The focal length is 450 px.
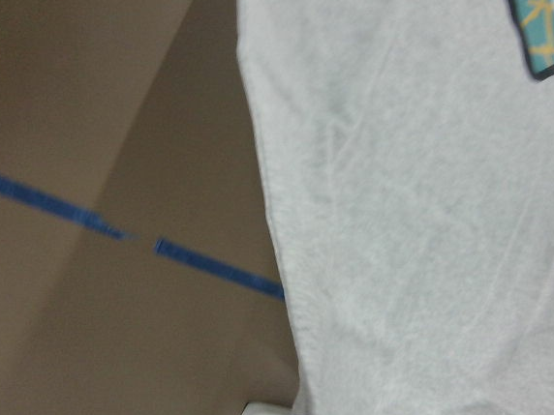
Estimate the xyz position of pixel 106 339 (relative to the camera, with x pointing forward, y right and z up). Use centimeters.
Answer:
(30.1, -11.4, -8.8)

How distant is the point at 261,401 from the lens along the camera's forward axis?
34.4 centimetres

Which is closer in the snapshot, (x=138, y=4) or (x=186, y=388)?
(x=138, y=4)

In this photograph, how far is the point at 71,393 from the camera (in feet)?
0.99

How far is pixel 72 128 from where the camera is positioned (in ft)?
0.89

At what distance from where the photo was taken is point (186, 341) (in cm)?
31.9

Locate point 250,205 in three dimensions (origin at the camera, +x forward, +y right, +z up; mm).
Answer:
(316, -19, 1)

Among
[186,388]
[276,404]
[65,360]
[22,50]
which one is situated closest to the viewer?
[22,50]

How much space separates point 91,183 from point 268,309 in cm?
15.1

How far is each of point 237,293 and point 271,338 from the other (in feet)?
0.15

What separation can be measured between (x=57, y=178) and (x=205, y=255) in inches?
4.15

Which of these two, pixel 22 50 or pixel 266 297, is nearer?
pixel 22 50

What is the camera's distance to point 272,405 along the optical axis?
0.35 metres

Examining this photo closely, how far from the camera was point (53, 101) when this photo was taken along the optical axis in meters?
0.27

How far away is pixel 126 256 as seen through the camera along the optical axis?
0.29 meters

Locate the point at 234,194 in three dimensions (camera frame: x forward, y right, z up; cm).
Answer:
(31.1, -2.9, 0.9)

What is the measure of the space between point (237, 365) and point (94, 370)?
99mm

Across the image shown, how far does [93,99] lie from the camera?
0.896 ft

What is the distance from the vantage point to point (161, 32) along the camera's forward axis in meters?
0.28

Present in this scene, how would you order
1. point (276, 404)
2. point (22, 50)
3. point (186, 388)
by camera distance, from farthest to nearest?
point (276, 404) → point (186, 388) → point (22, 50)

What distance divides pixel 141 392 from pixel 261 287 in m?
0.11

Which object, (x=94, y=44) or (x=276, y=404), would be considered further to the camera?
(x=276, y=404)

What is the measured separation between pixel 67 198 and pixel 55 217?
13 millimetres
